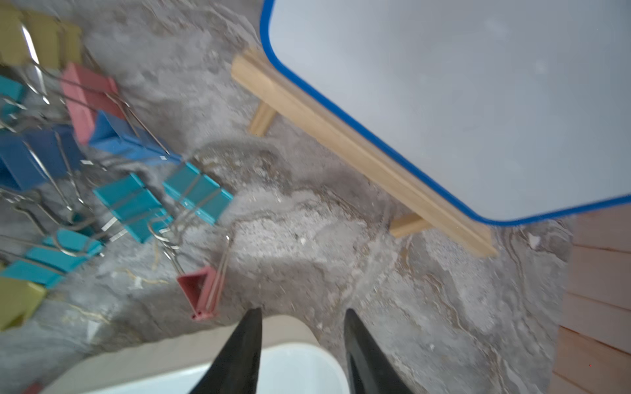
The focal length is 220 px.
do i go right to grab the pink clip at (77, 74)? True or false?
False.
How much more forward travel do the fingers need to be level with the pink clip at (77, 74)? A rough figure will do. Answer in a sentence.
To be level with the pink clip at (77, 74), the gripper must still advance 121 mm.
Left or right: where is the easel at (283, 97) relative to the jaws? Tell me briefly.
The easel at (283, 97) lies to the gripper's left.
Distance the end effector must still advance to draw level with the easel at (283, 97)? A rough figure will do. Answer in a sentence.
Measured along the approach axis, the fingertips are short of the easel at (283, 97) by 91 mm.
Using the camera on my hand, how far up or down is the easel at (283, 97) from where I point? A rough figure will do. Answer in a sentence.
The end-effector-frame vertical offset from the gripper line to the easel at (283, 97) comes out to 76 mm up.
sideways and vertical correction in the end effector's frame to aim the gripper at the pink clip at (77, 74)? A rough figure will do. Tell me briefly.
You'd move 170 mm left and 89 mm up.
